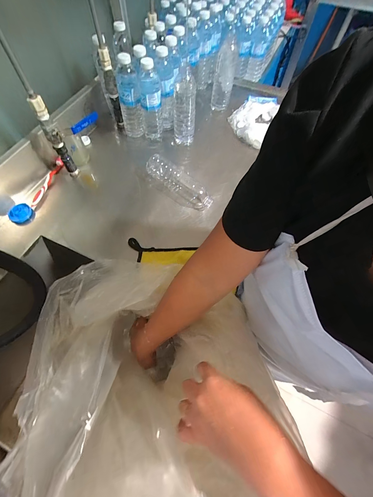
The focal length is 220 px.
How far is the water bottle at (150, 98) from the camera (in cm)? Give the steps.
Endpoints: (147, 56), (154, 141)
Actual size ≈ 23.9 cm
Apparent size = sqrt((154 - 147)^2 + (141 - 56)^2) = 85 px
Depth = focal length * actual size / apparent size = 220 * 23.9 / 85 = 61.9 cm
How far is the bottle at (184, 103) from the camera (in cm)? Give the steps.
Endpoints: (185, 62), (183, 145)
Actual size ≈ 23.7 cm
Apparent size = sqrt((185 - 183)^2 + (145 - 62)^2) = 83 px
Depth = focal length * actual size / apparent size = 220 * 23.7 / 83 = 62.8 cm
